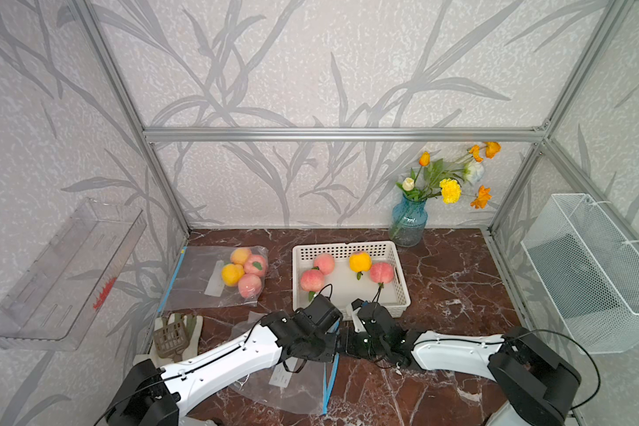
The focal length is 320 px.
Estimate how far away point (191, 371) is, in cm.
45.7
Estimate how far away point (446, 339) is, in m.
0.599
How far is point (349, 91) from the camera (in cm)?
89.2
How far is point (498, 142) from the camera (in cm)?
99.9
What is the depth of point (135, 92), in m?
0.880
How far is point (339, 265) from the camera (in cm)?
111.3
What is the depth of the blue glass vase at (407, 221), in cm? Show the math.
Physical size: about 12.0 cm
Opposite edges: (390, 217), (424, 225)
Size in pixels = sqrt((424 - 390)^2 + (225 - 217)^2) = 35 px
Depth = focal length * physical size / size in pixels = 320 * 12.0 / 35 = 109.7 cm
